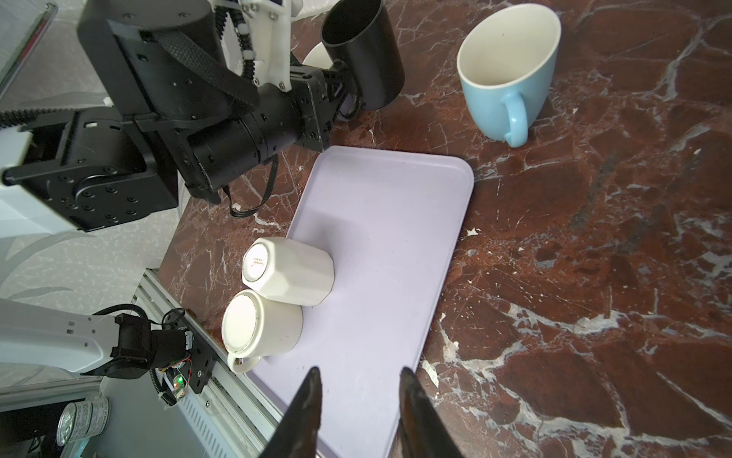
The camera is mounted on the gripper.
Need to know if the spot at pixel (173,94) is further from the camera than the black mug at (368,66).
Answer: no
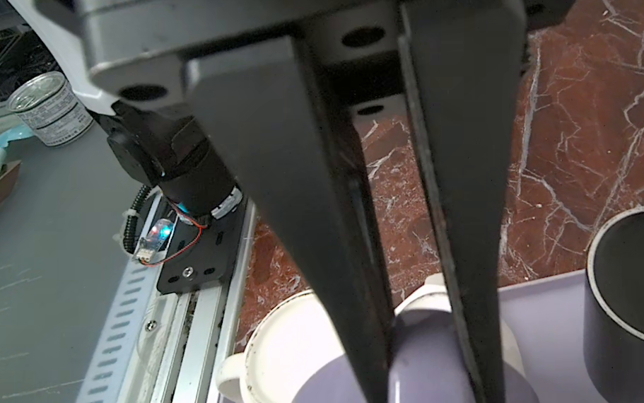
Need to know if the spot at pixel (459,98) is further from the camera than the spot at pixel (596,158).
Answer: no
